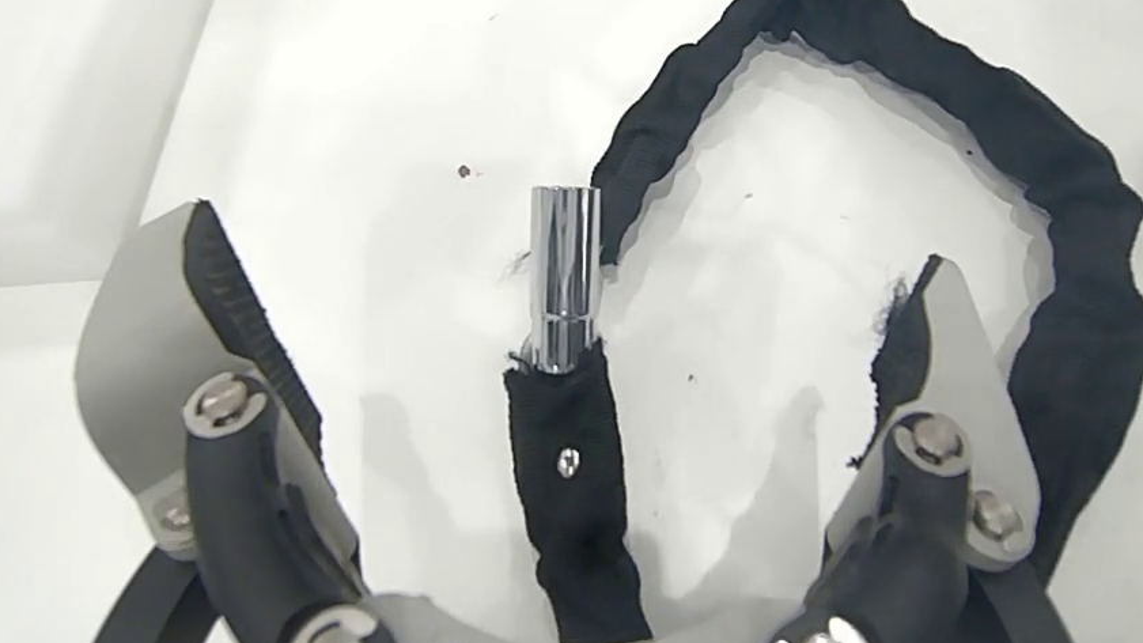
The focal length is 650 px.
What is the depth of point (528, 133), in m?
0.238
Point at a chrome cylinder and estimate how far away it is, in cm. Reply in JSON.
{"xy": [564, 214], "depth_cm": 16.8}
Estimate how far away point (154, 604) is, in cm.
7.7
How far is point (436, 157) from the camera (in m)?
0.236
